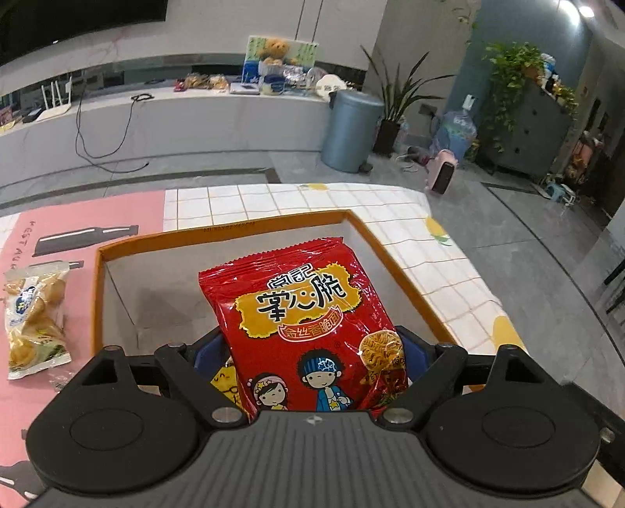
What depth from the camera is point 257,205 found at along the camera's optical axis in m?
0.401

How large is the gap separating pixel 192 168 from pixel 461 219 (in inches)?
51.20

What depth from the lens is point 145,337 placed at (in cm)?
22.5

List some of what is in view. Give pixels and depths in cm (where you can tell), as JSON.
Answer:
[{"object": "pink mat", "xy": [78, 210], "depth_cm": 32.3}, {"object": "yellow packet", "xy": [226, 383]}, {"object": "tabletop", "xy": [391, 219], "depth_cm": 44.4}, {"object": "pale biscuit bag", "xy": [35, 316]}, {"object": "orange-rimmed box", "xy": [218, 234], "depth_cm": 20.3}]

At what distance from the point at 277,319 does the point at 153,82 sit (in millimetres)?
1621

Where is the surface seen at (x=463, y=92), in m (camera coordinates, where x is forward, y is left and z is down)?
(1.676, -1.106, -1.253)

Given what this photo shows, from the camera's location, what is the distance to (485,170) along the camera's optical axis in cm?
202.3

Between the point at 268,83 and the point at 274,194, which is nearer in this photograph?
the point at 274,194

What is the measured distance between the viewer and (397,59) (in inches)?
55.56

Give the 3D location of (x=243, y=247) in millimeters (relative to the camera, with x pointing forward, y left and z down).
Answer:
(222, 54, -11)

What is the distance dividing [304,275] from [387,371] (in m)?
0.057

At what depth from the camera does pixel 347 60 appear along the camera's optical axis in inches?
53.78

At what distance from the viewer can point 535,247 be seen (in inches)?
53.12

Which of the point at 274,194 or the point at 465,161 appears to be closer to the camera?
the point at 274,194

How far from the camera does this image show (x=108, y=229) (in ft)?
1.017

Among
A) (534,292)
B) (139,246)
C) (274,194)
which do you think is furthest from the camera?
(534,292)

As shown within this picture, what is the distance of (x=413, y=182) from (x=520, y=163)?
148.6cm

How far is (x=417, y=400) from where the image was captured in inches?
2.56
